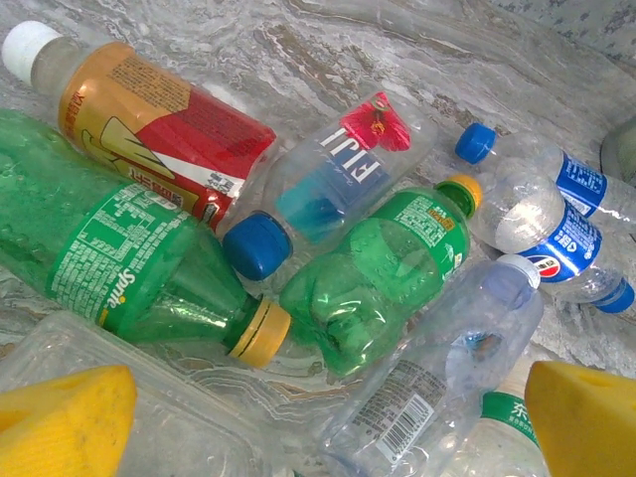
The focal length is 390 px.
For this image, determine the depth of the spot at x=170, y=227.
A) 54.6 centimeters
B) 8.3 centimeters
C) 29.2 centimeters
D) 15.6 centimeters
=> D) 15.6 centimeters
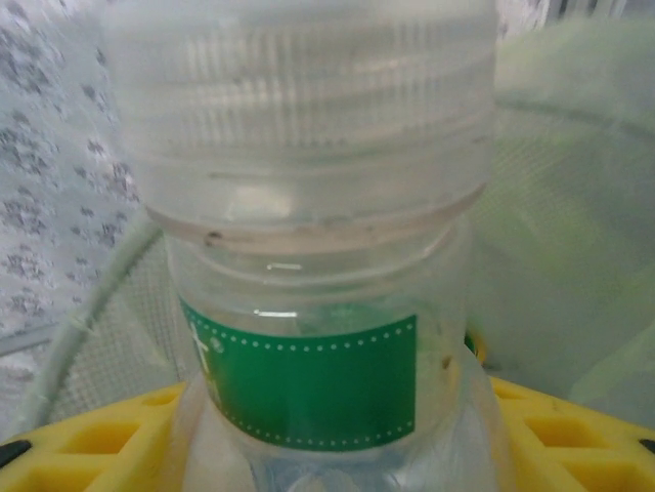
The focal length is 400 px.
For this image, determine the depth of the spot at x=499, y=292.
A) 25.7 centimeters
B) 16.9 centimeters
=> A) 25.7 centimeters
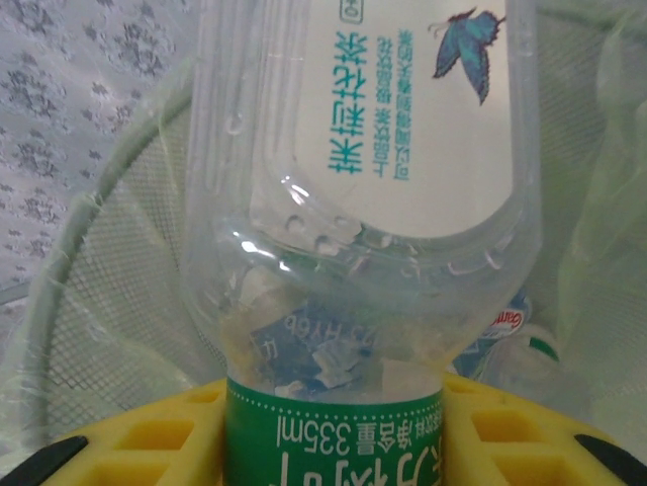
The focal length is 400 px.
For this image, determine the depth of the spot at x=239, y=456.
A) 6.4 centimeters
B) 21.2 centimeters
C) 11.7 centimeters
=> A) 6.4 centimeters
